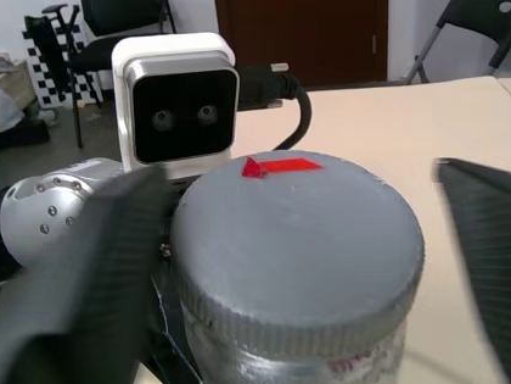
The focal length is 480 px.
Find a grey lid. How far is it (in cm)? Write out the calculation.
Location: (298, 265)
Endpoints: (172, 250), (423, 258)
Apparent size = √((423 - 172)² + (258 - 250)²) = 251 px
Actual size ≈ 4.3 cm
Depth = focal length · actual size / apparent size = 480 · 4.3 / 251 = 8.2 cm
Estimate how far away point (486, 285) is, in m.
0.09
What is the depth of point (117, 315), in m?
0.07
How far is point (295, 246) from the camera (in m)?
0.08
